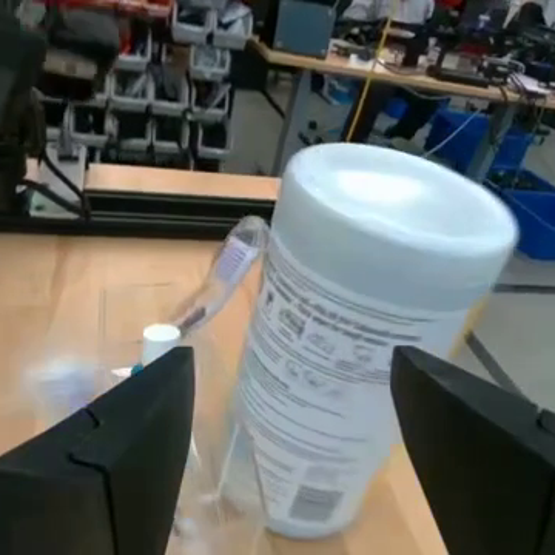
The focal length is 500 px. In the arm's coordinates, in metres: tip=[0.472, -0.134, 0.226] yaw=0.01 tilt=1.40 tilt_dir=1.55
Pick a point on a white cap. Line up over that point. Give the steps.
White cap: pixel (161, 333)
Where the gripper would land: below the picture
Gap right in the picture ≈ -0.041 m
Gap up in the picture ≈ 0.146 m
Picture right, in the arm's axes = (cos(yaw), sin(yaw)) = (cos(0.01), sin(0.01)) = (1.000, 0.010)
Picture up, in the arm's axes = (-sin(yaw), cos(yaw)) = (-0.010, 1.000)
Move = gap right × picture right + gap up × picture up = -0.041 × (1.000, 0.010) + 0.146 × (-0.010, 1.000) = (-0.042, 0.146) m
Target = tip + move = (0.472, -0.134) + (-0.042, 0.146) = (0.430, 0.012) m
Length of the move = √((-0.042)² + 0.146²) = 0.152 m
Already lined up (within 0.02 m)? 0.152 ≥ 0.02, so no
